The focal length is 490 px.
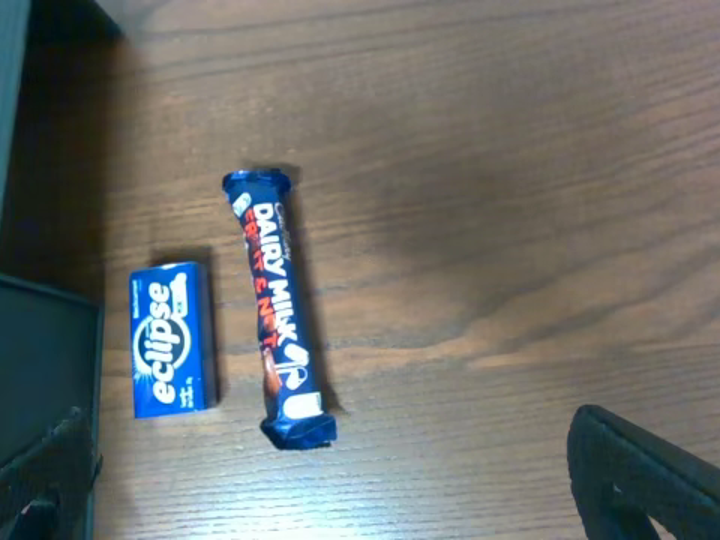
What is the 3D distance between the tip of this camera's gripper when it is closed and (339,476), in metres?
0.163

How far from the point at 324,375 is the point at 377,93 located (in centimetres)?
16.5

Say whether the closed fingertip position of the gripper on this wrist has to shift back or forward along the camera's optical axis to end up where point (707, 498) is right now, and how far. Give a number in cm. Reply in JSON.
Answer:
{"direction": "back", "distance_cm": 3.1}

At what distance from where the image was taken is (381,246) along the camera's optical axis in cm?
26.7

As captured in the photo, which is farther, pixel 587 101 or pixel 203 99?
pixel 203 99

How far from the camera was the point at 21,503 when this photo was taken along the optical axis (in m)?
0.072

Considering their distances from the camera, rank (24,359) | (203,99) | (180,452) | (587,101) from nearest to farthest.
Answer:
(24,359)
(180,452)
(587,101)
(203,99)

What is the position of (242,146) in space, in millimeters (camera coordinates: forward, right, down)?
(289, -72, -75)

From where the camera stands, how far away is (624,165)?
26.4cm

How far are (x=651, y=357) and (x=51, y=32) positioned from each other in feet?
1.343

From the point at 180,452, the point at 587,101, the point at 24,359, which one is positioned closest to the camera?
the point at 24,359

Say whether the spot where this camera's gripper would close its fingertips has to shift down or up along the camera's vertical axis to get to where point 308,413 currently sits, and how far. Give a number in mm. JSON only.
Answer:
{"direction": "down", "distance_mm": 34}

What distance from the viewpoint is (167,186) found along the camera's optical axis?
0.946 feet

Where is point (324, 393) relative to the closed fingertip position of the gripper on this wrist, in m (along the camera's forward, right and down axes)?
(0.158, -0.011, 0.030)

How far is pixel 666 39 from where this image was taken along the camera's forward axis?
0.277m

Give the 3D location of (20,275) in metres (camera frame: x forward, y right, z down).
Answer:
(0.285, -0.211, 0.003)

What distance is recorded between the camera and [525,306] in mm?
253

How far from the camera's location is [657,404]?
23.7cm

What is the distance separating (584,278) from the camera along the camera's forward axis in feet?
0.830

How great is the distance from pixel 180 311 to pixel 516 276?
0.174 meters

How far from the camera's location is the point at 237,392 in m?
0.257

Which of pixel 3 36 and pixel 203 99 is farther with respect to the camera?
pixel 203 99

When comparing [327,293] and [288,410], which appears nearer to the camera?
[288,410]

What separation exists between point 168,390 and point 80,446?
0.521 ft

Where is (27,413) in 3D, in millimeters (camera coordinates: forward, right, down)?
(221, -160, 69)

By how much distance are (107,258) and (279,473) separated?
0.161 meters

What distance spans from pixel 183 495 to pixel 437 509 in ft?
0.425
